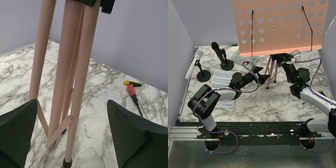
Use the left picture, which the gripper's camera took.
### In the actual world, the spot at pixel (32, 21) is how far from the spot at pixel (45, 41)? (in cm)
About 57.1 centimeters

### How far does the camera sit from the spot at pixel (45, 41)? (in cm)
About 16.4 centimeters

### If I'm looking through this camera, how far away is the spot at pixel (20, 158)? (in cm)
About 10.4 centimeters

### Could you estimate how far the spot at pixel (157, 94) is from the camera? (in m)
About 0.579 meters

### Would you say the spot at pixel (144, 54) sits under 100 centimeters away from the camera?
Yes

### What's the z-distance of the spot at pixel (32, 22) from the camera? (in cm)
About 64.5 centimeters

